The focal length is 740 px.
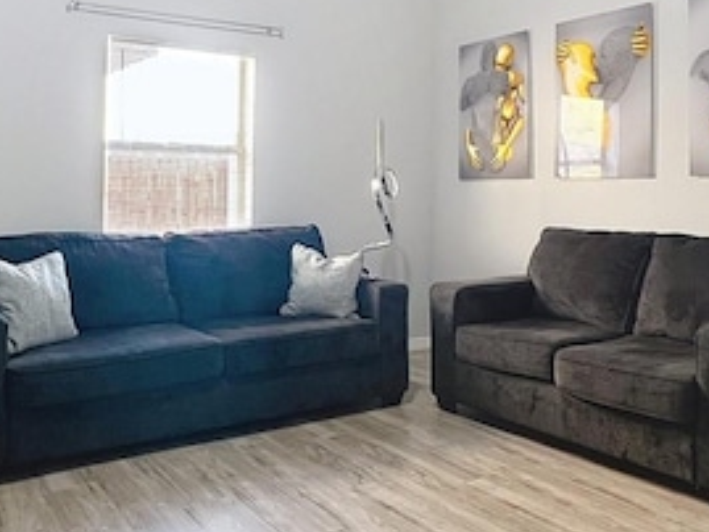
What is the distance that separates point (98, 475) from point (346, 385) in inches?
50.1

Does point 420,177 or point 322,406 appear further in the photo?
point 420,177

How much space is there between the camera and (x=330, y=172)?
4.73m

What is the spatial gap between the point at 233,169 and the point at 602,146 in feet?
6.93

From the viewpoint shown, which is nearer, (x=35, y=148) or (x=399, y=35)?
(x=35, y=148)

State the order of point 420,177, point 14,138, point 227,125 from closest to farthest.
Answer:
1. point 14,138
2. point 227,125
3. point 420,177

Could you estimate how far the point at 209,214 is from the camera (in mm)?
4321

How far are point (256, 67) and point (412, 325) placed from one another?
6.76 ft

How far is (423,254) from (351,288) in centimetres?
138

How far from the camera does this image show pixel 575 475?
3.14 meters

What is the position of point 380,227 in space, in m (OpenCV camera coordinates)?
(0.16, -0.28, 5.04)

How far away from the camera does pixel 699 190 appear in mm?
3681

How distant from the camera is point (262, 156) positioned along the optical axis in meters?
4.42

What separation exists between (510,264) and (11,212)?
2879mm

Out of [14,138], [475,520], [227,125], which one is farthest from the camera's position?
[227,125]

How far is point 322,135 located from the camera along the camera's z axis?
4670 millimetres

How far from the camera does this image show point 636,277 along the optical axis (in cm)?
368

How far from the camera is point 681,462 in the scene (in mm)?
2899

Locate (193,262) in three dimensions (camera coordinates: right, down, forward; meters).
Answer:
(-0.86, -0.04, 3.92)

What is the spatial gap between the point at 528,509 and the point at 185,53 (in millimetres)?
2914

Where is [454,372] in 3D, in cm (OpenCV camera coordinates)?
(49, 51, 384)

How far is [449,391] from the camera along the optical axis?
3886 millimetres
